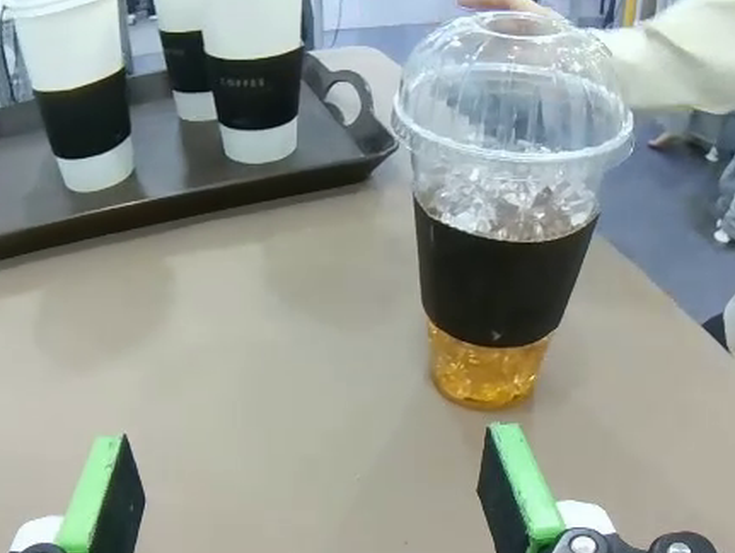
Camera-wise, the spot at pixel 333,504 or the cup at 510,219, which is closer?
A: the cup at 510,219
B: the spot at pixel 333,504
A: the cup at 510,219
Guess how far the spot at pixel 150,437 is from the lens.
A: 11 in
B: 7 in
A: 11 in
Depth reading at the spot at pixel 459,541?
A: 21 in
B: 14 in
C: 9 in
C: 9 in
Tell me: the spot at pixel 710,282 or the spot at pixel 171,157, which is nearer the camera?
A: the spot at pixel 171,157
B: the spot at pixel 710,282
A: the spot at pixel 171,157
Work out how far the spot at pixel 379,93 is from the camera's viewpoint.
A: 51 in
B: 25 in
B: 25 in
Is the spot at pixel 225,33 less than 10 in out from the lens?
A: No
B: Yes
A: No
